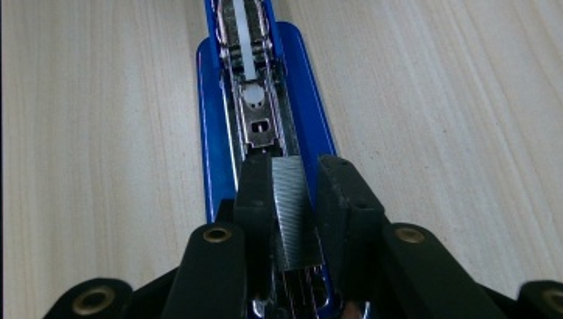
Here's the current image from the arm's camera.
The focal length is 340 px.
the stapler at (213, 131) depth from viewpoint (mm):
140
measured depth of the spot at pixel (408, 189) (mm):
141
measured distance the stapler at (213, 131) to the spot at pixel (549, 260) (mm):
139
